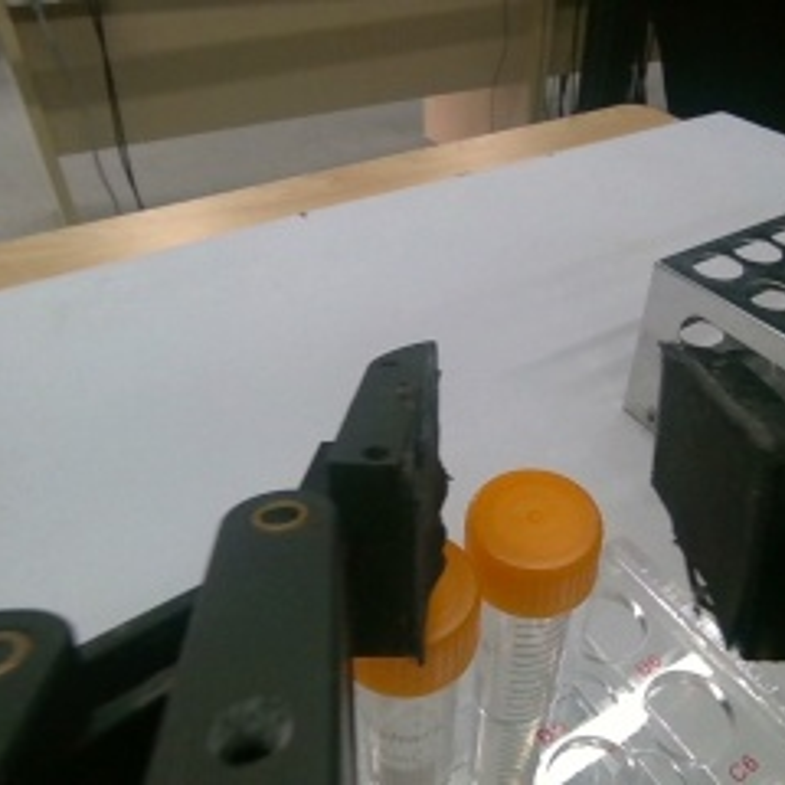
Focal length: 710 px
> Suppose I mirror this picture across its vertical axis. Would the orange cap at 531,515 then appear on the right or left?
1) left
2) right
1
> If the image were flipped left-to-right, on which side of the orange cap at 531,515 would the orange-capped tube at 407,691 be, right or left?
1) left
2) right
2
